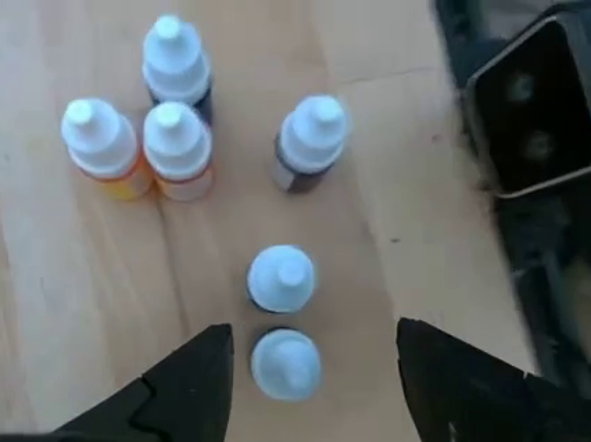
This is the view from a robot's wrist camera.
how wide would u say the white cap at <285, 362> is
17 mm
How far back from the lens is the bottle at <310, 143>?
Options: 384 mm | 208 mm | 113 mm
113 mm
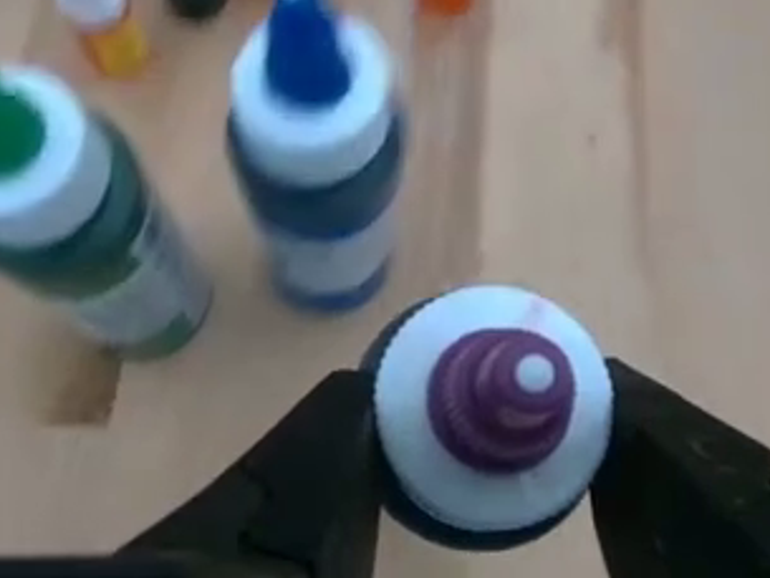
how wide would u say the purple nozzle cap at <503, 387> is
15 mm
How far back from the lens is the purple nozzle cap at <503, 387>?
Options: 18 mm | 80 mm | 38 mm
80 mm
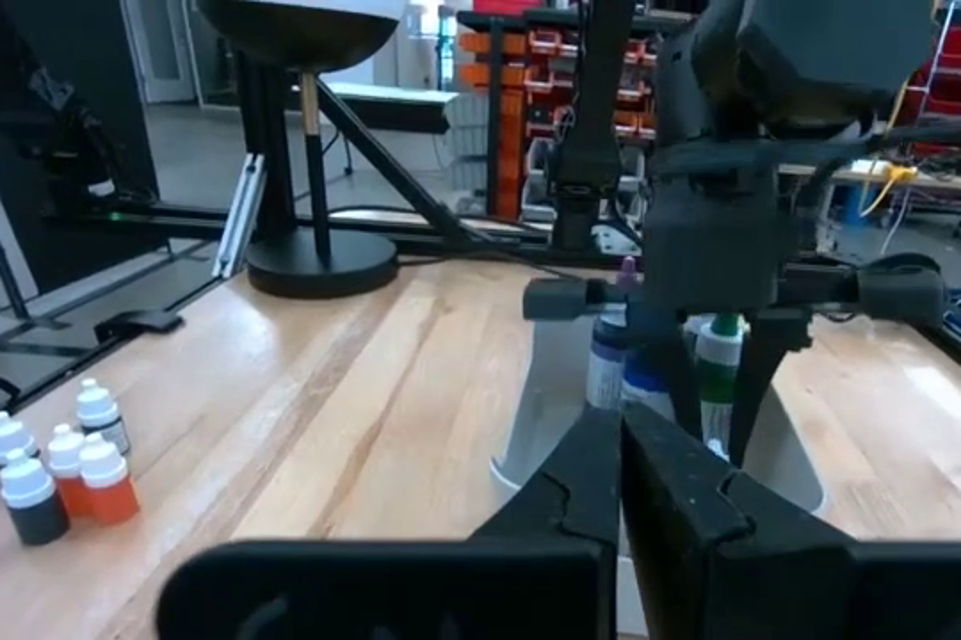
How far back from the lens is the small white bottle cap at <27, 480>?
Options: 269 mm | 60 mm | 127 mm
269 mm
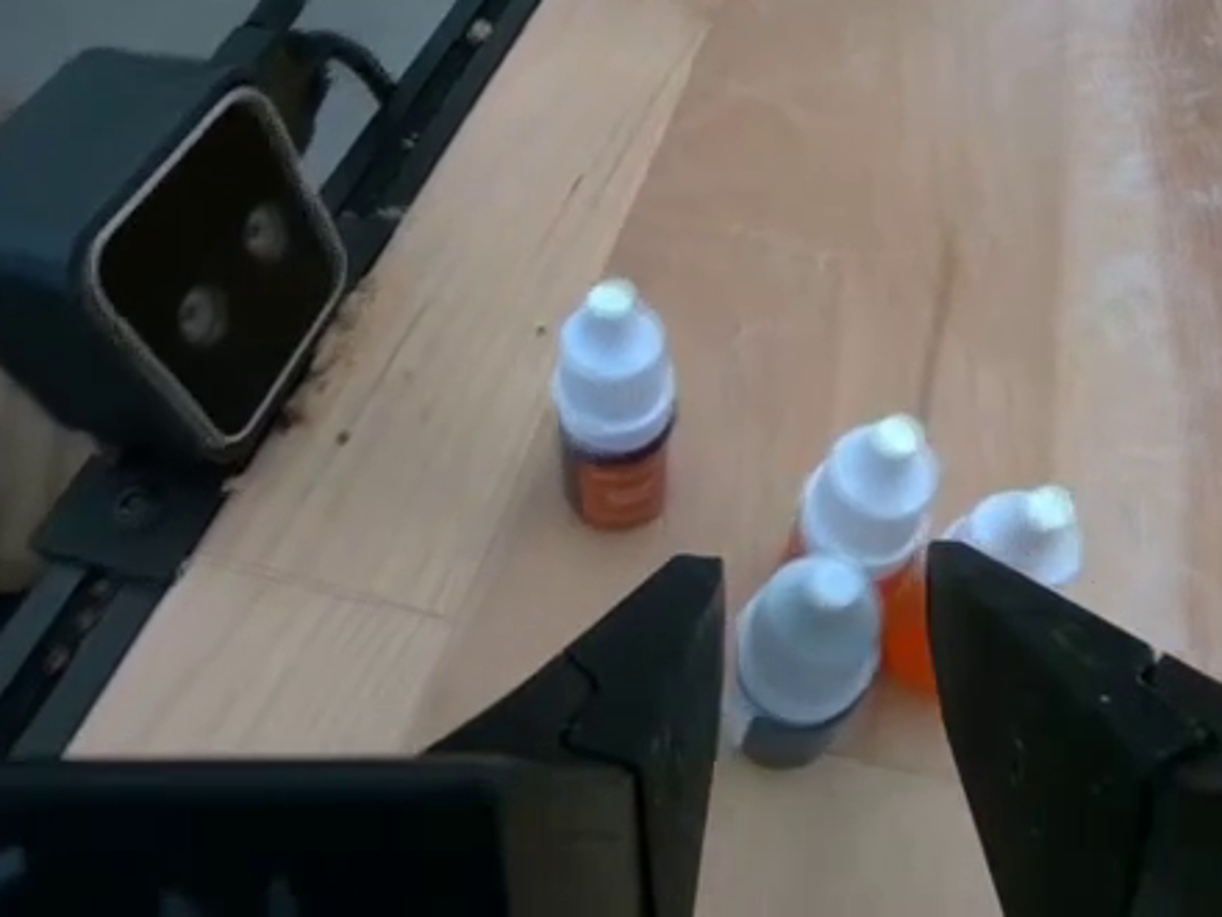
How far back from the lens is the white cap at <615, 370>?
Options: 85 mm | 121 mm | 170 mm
121 mm
